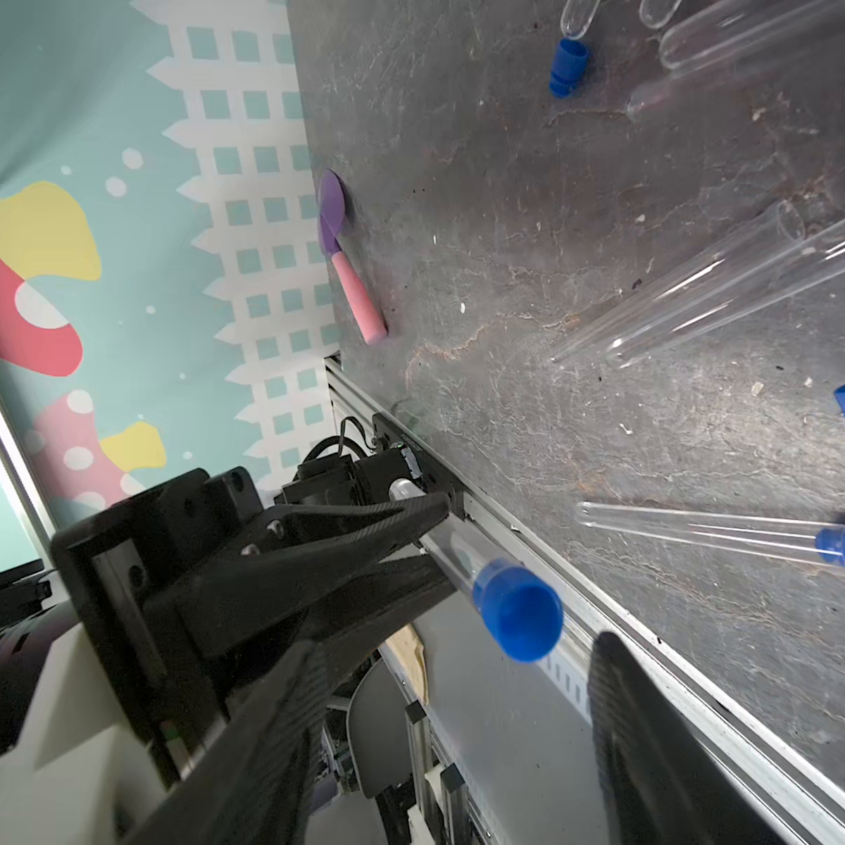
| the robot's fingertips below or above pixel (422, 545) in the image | below |
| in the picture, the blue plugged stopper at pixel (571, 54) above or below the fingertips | above |
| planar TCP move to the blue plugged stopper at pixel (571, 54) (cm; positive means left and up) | -5.4, +12.8 |
